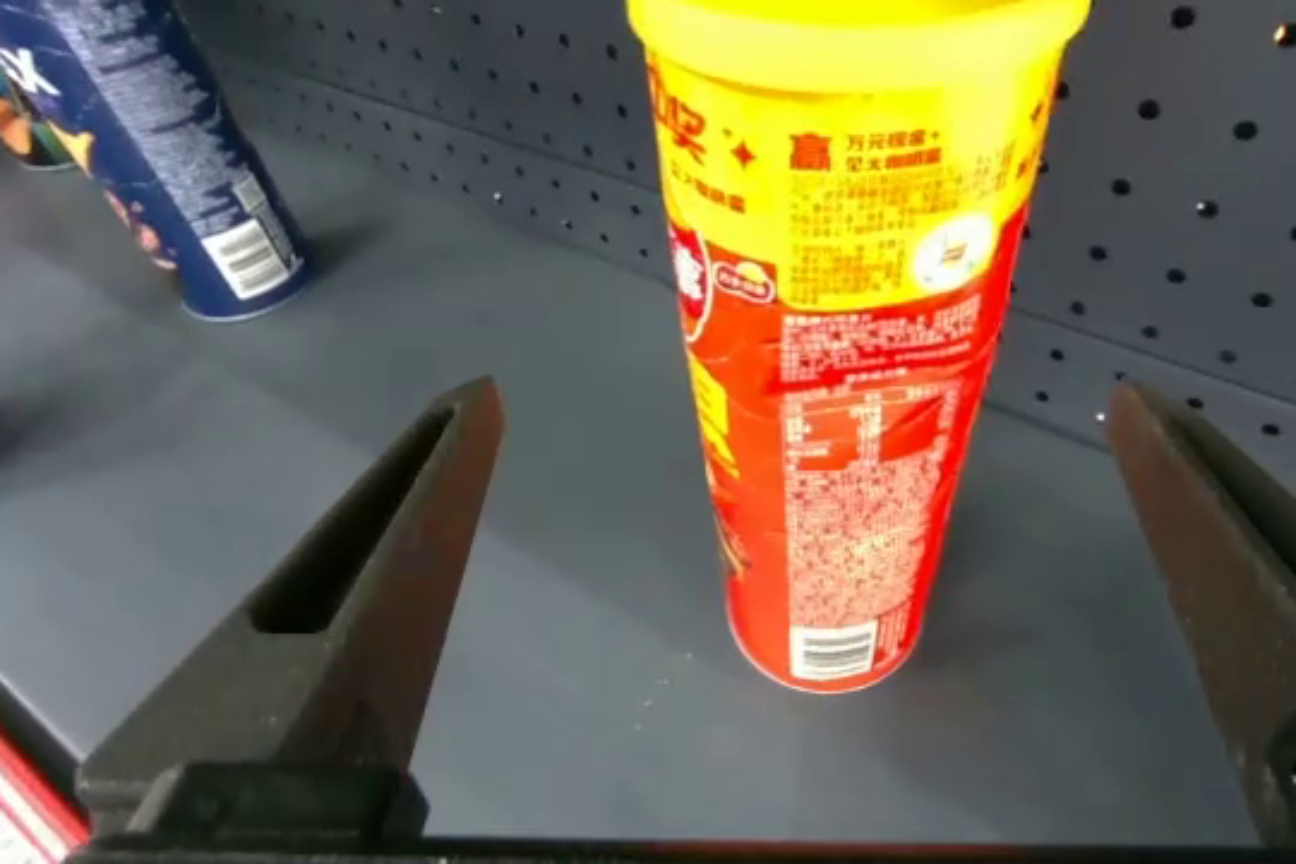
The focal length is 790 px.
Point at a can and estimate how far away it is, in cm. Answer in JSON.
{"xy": [104, 61], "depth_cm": 29.1}
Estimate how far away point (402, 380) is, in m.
0.352
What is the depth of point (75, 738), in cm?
25.0
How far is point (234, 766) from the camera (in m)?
0.064
